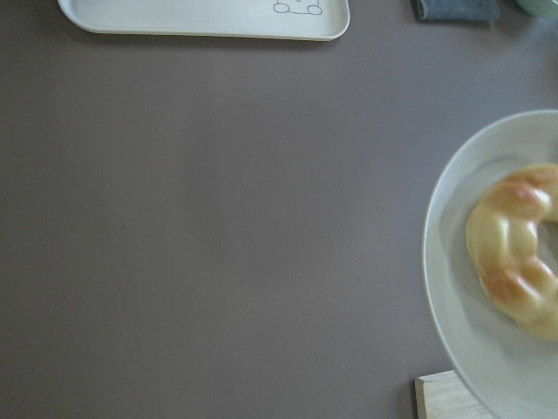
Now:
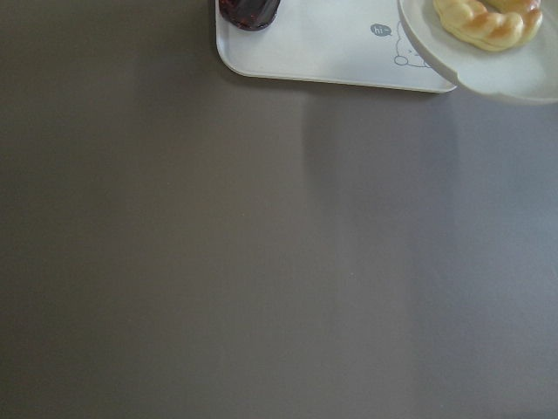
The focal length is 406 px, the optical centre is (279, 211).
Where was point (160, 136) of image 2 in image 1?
out of view
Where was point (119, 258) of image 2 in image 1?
out of view
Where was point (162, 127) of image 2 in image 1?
[1, 97]
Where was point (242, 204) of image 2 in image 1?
[104, 176]
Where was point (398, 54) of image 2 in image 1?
[277, 1]
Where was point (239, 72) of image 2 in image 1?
[88, 29]
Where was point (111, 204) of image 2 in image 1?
out of view
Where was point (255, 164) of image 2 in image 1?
[116, 131]
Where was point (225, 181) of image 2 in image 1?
[81, 152]
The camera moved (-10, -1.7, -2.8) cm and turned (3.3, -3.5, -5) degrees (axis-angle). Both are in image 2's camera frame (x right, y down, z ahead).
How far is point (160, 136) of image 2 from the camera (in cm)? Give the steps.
In image 1: out of view, so can't triangulate
Depth ≈ 40.8 cm
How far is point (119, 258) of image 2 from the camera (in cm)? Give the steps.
In image 1: out of view, so can't triangulate
Depth ≈ 37.9 cm
